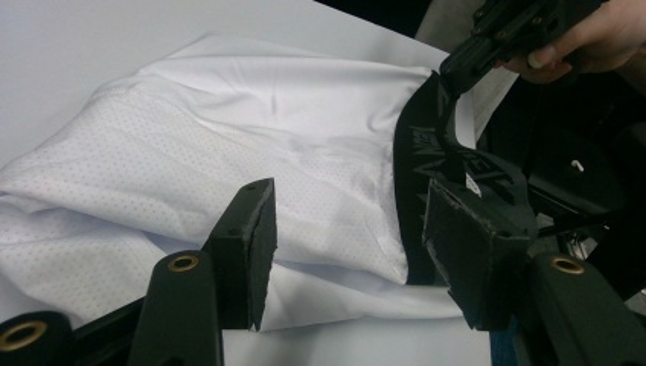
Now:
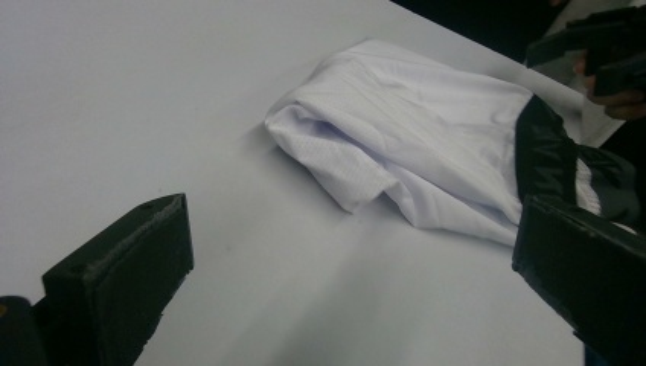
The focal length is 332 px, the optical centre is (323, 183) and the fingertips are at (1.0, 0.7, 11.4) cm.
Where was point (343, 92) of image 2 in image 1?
[105, 150]
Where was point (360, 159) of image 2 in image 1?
[136, 265]
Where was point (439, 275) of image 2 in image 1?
out of view
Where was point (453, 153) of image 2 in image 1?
[308, 197]
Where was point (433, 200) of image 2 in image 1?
[275, 293]
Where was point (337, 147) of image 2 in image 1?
[98, 251]
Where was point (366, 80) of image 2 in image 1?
[163, 111]
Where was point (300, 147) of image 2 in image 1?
[25, 269]
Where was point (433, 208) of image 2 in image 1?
[277, 304]
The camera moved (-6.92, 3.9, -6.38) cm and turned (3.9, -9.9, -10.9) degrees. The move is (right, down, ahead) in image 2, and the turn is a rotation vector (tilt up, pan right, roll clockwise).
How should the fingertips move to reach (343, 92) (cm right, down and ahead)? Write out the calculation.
In image 1: (105, 150)
Lens distortion: small
With the camera's turn undone = (105, 150) rotated by (-3.9, 9.9, 10.9) degrees = (187, 143)
Parallax in x = 187 - 343 = -156 px
Pixels from centre = 187 - 323 = -136 px
Depth = (focal length * move right - pixels from centre * move ahead) / parallax = (332 * (-6.92) - (-136) * (-6.38)) / (-156) = (-2297.44 - 867.68) / (-156) = -3165.12 / (-156) = 20.3 cm
Right of the camera = (x - centre x) * depth / focal length = (343 - 323) * 20.3 / 332 = 1.2 cm
Down from the camera = (y - centre y) * depth / focal length = (92 - 183) * 20.3 / 332 = -5.6 cm
Offset = (right, down, depth) - fingertips = (1.2, -5.6, 20.3) - (1.0, 0.7, 11.4) = (0.2, -6.3, 8.9) cm
Would closing now pinch that exact spot? no
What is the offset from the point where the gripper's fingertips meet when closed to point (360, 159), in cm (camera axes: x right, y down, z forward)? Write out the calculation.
In image 1: (136, 265)
Lens distortion: small
With the camera's turn undone = (136, 265) rotated by (-3.9, 9.9, 10.9) degrees = (190, 252)
Parallax in x = 190 - 360 = -170 px
Pixels from centre = 190 - 323 = -133 px
Depth = (focal length * move right - pixels from centre * move ahead) / parallax = (332 * (-6.92) - (-133) * (-6.38)) / (-170) = (-2297.44 - 848.54) / (-170) = -3145.98 / (-170) = 18.5 cm
Right of the camera = (x - centre x) * depth / focal length = (360 - 323) * 18.5 / 332 = 2.1 cm
Down from the camera = (y - centre y) * depth / focal length = (159 - 183) * 18.5 / 332 = -1.3 cm
Offset = (right, down, depth) - fingertips = (2.1, -1.3, 18.5) - (1.0, 0.7, 11.4) = (1.1, -2.0, 7.1) cm
Would closing now pinch that exact spot? no
